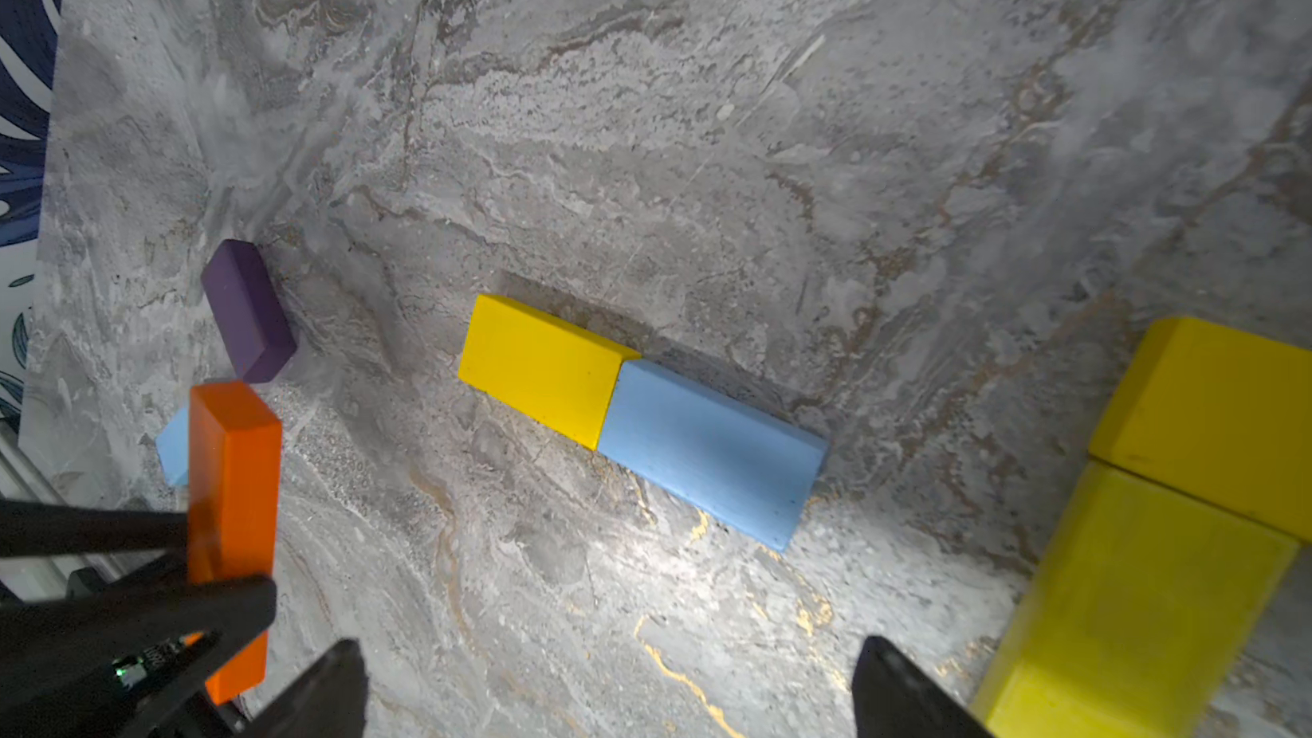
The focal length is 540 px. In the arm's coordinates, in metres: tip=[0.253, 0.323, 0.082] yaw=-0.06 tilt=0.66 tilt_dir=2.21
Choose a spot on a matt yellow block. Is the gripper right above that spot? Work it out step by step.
Matt yellow block: pixel (1156, 580)
Spot straight below the gripper: (729, 552)
Gap right in the picture ~ 0.090 m
Gap up in the picture ~ 0.012 m, after correcting for the viewing angle (in raw pixels, the point is below the landing spot)
Picture right, in the arm's axes = (cos(yaw), sin(yaw)) = (cos(-0.06), sin(-0.06)) = (0.998, -0.060)
Picture up, in the arm's axes = (-sin(yaw), cos(yaw)) = (0.060, 0.998)
Move = gap right * picture right + gap up * picture up = 0.090 * (0.998, -0.060) + 0.012 * (0.060, 0.998) = (0.091, 0.007) m
New position = tip + move = (0.253, 0.323) + (0.091, 0.007) = (0.344, 0.330) m
Length of the move = sqrt(0.091**2 + 0.007**2) = 0.091 m
Lined up (within 0.02 m)? 0.091 >= 0.02, so no
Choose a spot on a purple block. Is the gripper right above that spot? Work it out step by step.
Purple block: pixel (237, 284)
Spot straight below the gripper: (729, 552)
Gap right in the picture ~ -0.234 m
Gap up in the picture ~ 0.090 m
Picture right, in the arm's axes = (cos(yaw), sin(yaw)) = (cos(-0.06), sin(-0.06)) = (0.998, -0.060)
Picture up, in the arm's axes = (-sin(yaw), cos(yaw)) = (0.060, 0.998)
Move = gap right * picture right + gap up * picture up = -0.234 * (0.998, -0.060) + 0.090 * (0.060, 0.998) = (-0.228, 0.104) m
New position = tip + move = (0.253, 0.323) + (-0.228, 0.104) = (0.025, 0.427) m
Length of the move = sqrt((-0.228)**2 + 0.104**2) = 0.251 m
Lined up (within 0.02 m)? 0.251 >= 0.02, so no
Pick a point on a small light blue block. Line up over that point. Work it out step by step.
Small light blue block: pixel (694, 441)
Spot straight below the gripper: (729, 552)
Gap right in the picture ~ -0.005 m
Gap up in the picture ~ 0.033 m
Picture right, in the arm's axes = (cos(yaw), sin(yaw)) = (cos(-0.06), sin(-0.06)) = (0.998, -0.060)
Picture up, in the arm's axes = (-sin(yaw), cos(yaw)) = (0.060, 0.998)
Move = gap right * picture right + gap up * picture up = -0.005 * (0.998, -0.060) + 0.033 * (0.060, 0.998) = (-0.003, 0.033) m
New position = tip + move = (0.253, 0.323) + (-0.003, 0.033) = (0.250, 0.356) m
Length of the move = sqrt((-0.003)**2 + 0.033**2) = 0.033 m
Lined up before moving (within 0.02 m)? 0.033 >= 0.02, so no
